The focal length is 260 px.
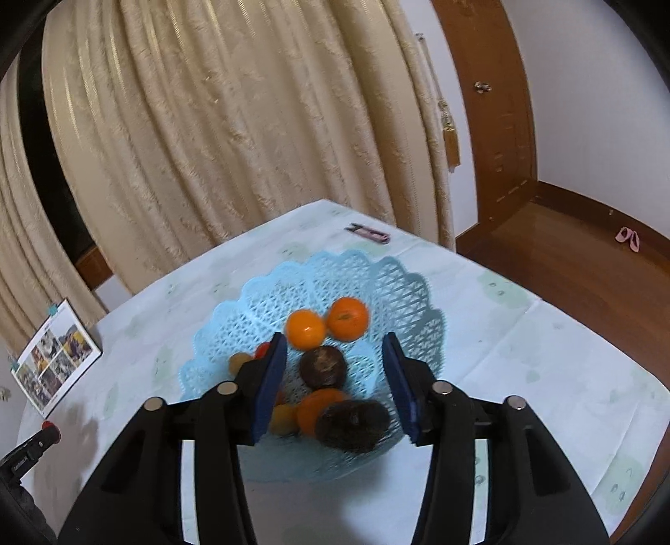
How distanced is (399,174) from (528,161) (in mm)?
1529

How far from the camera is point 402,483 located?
118mm

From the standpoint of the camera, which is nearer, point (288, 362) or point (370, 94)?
point (288, 362)

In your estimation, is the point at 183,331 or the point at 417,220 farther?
the point at 417,220

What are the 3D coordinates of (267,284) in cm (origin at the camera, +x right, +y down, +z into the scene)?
(-6.8, 1.0, 26.6)

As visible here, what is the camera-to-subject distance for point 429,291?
176mm

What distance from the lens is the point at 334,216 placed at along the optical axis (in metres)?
0.48

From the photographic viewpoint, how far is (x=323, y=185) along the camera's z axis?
0.79 meters

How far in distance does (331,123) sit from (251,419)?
794 mm

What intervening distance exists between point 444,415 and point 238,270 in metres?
0.41

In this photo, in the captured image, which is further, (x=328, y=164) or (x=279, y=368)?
(x=328, y=164)

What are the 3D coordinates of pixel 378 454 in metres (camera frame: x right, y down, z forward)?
(0.022, 0.084, 0.098)

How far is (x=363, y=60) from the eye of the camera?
61.5cm

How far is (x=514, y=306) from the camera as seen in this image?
0.635 feet

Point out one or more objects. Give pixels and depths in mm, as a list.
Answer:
- brown fuzzy fruit (353, 424): 98 mm
- dark fruit (322, 368): 184 mm

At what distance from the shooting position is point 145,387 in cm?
25.1

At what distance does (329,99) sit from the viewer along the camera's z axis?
2.142 ft

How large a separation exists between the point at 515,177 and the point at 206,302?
1.98 metres
